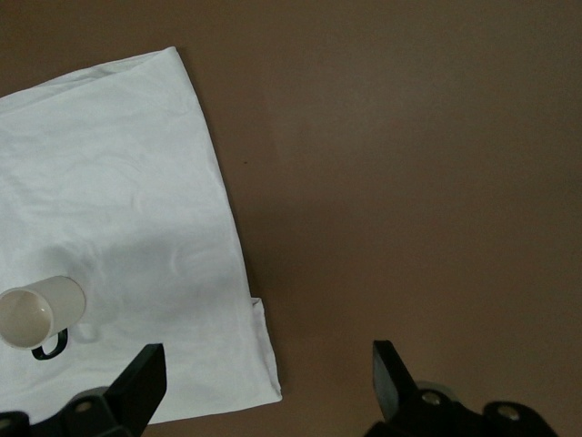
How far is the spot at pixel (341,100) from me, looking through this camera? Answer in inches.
20.9 in
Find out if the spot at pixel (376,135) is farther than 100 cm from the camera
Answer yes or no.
No
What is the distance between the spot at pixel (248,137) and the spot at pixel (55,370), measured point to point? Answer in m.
0.523 m
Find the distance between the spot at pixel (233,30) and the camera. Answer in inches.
20.6 in
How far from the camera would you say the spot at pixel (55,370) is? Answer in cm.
60.7 cm
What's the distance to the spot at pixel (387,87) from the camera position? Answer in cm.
52.5 cm
